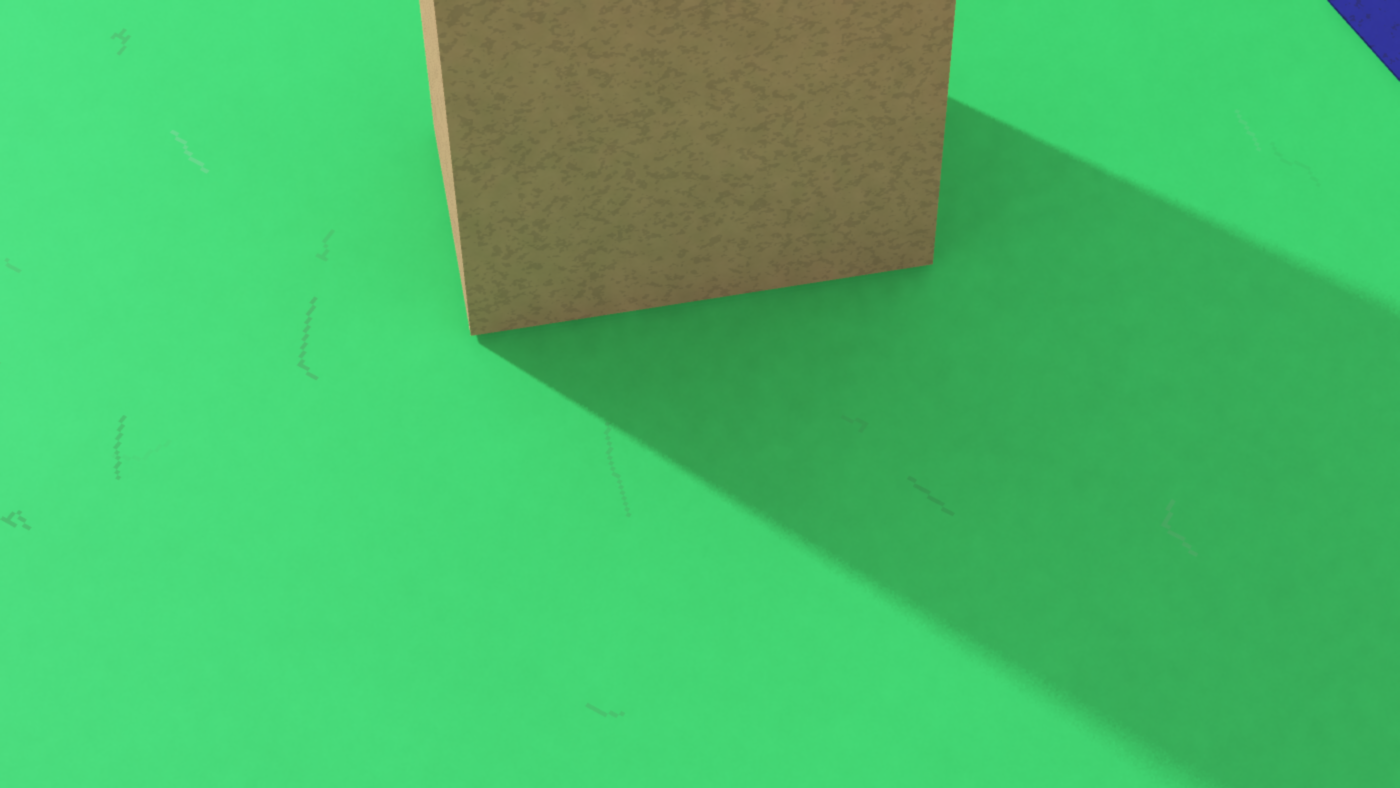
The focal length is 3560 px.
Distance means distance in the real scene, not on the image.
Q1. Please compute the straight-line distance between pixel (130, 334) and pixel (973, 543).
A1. 13.6 cm or so.

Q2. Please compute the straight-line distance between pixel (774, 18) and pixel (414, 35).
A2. 10.5 cm or so.

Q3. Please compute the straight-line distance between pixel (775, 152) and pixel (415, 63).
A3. 8.3 cm or so.

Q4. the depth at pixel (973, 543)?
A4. Depth: 53.9 cm.

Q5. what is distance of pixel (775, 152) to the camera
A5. Around 53.2 cm.

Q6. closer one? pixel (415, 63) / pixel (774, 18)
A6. Pixel (774, 18) is nearer the lens.

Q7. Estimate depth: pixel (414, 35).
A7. I'd estimate 59.1 cm.

